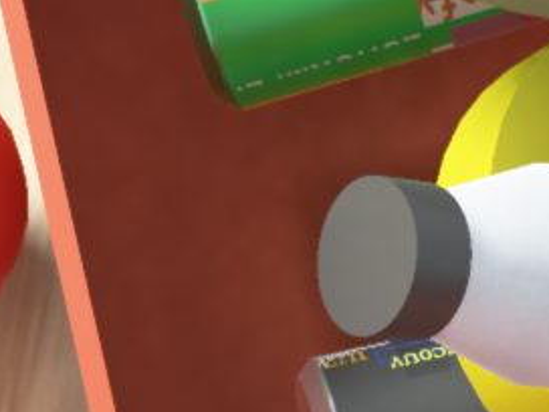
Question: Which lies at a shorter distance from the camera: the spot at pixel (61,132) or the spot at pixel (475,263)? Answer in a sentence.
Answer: The spot at pixel (61,132) and the spot at pixel (475,263) differ in depth, and the closer of them is the spot at pixel (475,263).

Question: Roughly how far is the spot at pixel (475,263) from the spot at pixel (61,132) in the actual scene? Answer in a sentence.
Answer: A string stretched from the spot at pixel (475,263) to the spot at pixel (61,132) would measure 246 mm.

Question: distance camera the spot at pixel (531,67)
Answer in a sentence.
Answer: The distance from the camera to the spot at pixel (531,67) is 533 mm.

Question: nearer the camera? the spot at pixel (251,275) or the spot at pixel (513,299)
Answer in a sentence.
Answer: Of the spot at pixel (513,299) and the spot at pixel (251,275), the one nearer the lens is the spot at pixel (513,299).

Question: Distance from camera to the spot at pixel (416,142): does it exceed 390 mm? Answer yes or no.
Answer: Yes

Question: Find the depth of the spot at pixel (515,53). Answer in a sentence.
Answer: Measured from the camera, the spot at pixel (515,53) is 687 mm away.

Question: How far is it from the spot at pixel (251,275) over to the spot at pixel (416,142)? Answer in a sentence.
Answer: From the spot at pixel (251,275) to the spot at pixel (416,142) it is 60 mm.

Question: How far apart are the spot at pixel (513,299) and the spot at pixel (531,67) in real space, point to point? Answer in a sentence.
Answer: The actual distance between the spot at pixel (513,299) and the spot at pixel (531,67) is close to 91 mm.

